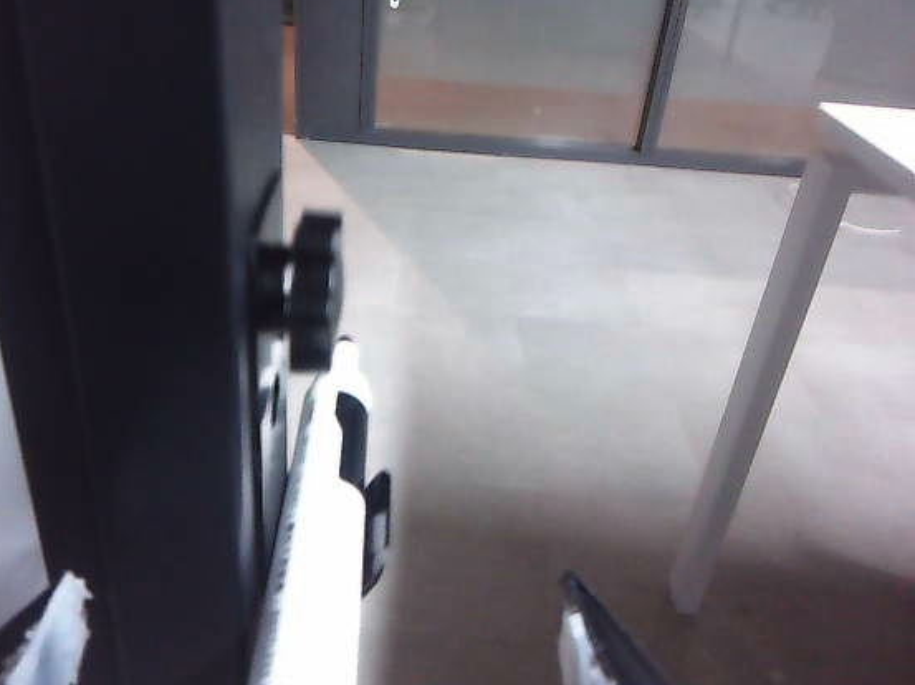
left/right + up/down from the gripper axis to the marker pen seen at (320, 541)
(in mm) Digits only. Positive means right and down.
(-6, 35)
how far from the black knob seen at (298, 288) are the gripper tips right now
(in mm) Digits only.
42
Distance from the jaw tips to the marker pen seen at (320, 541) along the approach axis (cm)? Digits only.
3.5
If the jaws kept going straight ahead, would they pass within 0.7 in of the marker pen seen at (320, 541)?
No.
